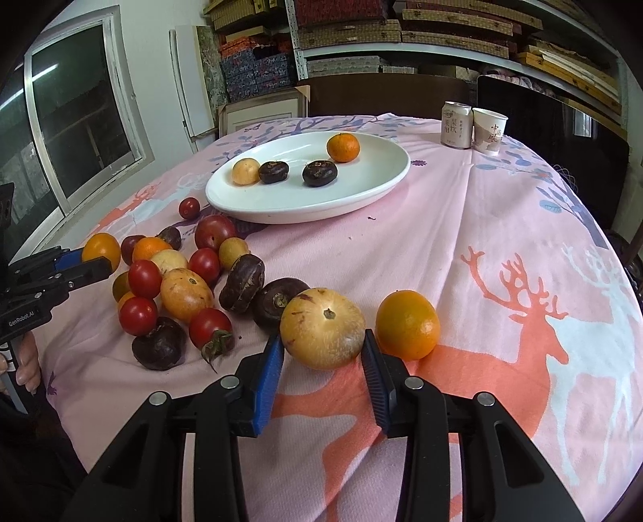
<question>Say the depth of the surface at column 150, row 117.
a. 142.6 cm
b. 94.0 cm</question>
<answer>b</answer>
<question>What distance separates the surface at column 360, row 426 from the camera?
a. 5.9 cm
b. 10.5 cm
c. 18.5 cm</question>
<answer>b</answer>
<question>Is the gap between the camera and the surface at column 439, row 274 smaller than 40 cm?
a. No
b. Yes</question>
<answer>b</answer>
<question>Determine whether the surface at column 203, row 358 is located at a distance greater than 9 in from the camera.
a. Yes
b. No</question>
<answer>b</answer>
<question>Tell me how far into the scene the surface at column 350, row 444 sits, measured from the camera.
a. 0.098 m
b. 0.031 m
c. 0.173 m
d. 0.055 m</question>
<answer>a</answer>
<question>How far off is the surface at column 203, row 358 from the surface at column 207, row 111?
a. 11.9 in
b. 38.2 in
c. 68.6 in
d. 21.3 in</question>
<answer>c</answer>
